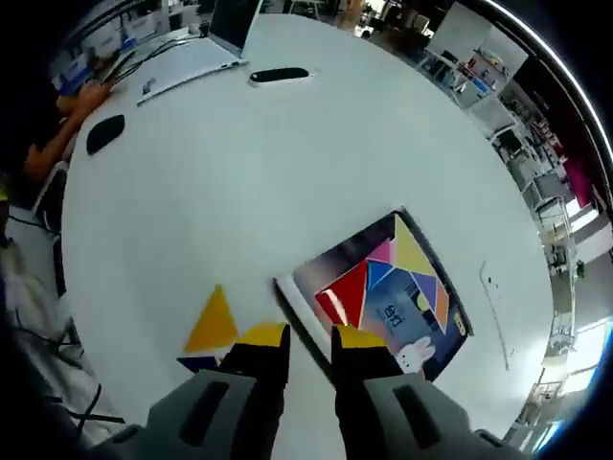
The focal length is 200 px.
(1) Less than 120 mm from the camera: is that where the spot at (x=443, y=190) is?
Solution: No
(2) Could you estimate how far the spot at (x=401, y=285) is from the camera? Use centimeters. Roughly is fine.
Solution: The camera is 18 cm from the spot at (x=401, y=285).
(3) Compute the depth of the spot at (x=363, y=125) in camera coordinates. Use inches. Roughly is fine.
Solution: Roughly 11 in.
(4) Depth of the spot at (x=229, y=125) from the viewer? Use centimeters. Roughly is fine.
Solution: Around 24 cm.
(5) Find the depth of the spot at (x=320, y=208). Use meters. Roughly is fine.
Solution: It's about 0.22 m away.
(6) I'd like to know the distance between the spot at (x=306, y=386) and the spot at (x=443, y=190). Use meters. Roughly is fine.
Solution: About 0.34 m apart.
